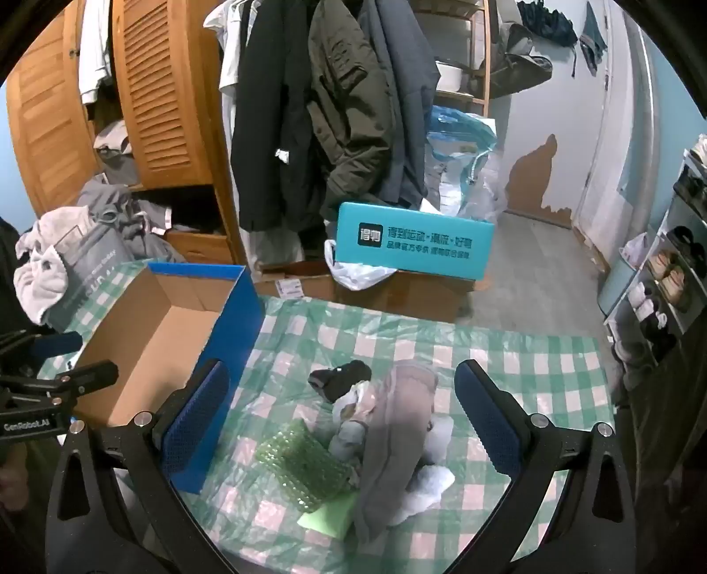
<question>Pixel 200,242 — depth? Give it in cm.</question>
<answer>92.9</answer>
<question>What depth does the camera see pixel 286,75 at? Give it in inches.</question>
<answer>18.6</answer>
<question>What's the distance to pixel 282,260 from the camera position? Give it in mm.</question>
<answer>930</answer>
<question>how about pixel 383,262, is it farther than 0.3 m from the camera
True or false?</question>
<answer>True</answer>
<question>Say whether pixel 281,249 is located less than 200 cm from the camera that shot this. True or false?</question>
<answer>True</answer>
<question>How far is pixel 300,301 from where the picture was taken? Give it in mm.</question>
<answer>440</answer>
